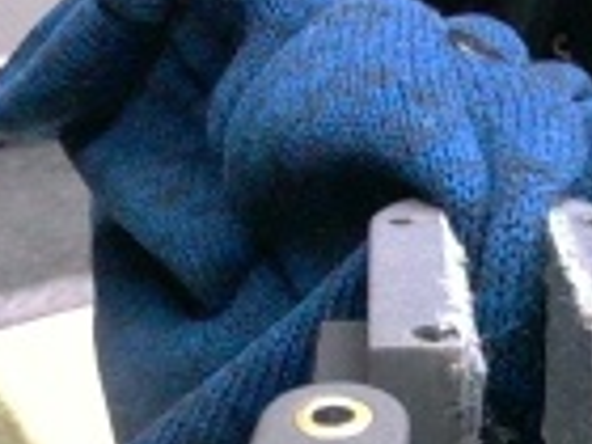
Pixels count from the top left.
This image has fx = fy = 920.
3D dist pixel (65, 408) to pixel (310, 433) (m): 0.450
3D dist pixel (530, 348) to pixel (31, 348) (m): 0.463
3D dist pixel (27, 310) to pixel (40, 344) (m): 1.048
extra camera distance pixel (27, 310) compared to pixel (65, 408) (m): 1.044
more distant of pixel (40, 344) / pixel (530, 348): pixel (40, 344)
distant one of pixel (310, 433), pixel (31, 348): pixel (31, 348)
